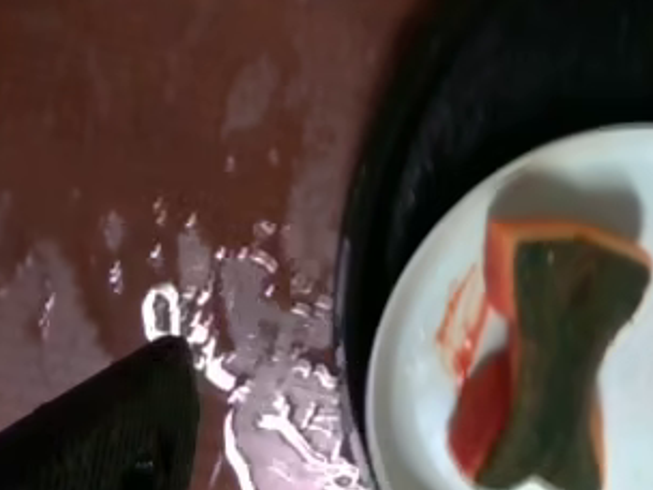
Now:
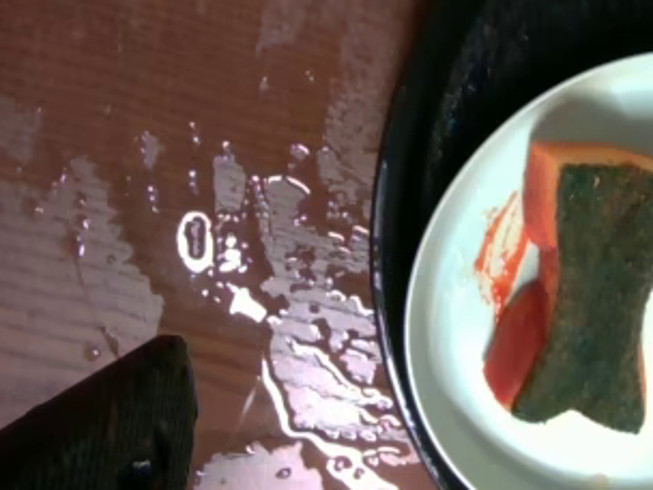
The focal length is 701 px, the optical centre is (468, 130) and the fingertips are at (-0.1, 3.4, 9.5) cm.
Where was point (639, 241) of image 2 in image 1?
[591, 314]
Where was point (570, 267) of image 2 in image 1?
[528, 339]
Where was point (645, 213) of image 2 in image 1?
[597, 287]
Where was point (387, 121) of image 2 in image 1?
[349, 199]
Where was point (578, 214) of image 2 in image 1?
[534, 288]
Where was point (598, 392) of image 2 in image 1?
[557, 463]
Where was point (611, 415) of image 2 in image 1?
[569, 486]
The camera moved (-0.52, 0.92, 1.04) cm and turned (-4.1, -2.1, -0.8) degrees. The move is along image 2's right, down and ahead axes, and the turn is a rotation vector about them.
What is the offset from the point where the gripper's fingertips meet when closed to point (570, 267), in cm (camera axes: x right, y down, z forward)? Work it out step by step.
Match in image 1: (528, 339)
Lens distortion: small
With the camera's turn undone = (528, 339) rotated by (4.1, 2.1, 0.8) degrees = (550, 287)
Shift in x = 550 − 570 = -20 px
Pixels from centre = 550 − 468 = 82 px
Depth = (focal length × move right − pixels from centre × move ahead) ÷ shift = (701 × (-0.52) − 82 × 1.04) ÷ (-20) = (-364.52 − 85.28) ÷ (-20) = -449.8 ÷ (-20) = 22.5 cm
Right of the camera = (x − centre x) × depth ÷ focal length = (570 − 468) × 22.5 ÷ 701 = 3.3 cm
Down from the camera = (y − centre y) × depth ÷ focal length = (267 − 130) × 22.5 ÷ 701 = 4.4 cm
Offset = (right, down, depth) − fingertips = (3.3, 4.4, 22.5) − (-0.1, 3.4, 9.5) = (3.4, 1.0, 13.0) cm
Is that point where the fingertips would close? no
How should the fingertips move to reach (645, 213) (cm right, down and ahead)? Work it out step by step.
Match in image 1: (597, 287)
Lens distortion: small
With the camera's turn undone = (597, 287) rotated by (4.1, 2.1, 0.8) degrees = (620, 238)
Shift in x = 620 − 645 = -25 px
Pixels from centre = 620 − 468 = 152 px
Depth = (focal length × move right − pixels from centre × move ahead) ÷ shift = (701 × (-0.52) − 152 × 1.04) ÷ (-25) = (-364.52 − 158.08) ÷ (-25) = -522.6 ÷ (-25) = 20.9 cm
Right of the camera = (x − centre x) × depth ÷ focal length = (645 − 468) × 20.9 ÷ 701 = 5.3 cm
Down from the camera = (y − centre y) × depth ÷ focal length = (213 − 130) × 20.9 ÷ 701 = 2.5 cm
Offset = (right, down, depth) − fingertips = (5.3, 2.5, 20.9) − (-0.1, 3.4, 9.5) = (5.4, -0.9, 11.4) cm
Is that point where the fingertips would close? no
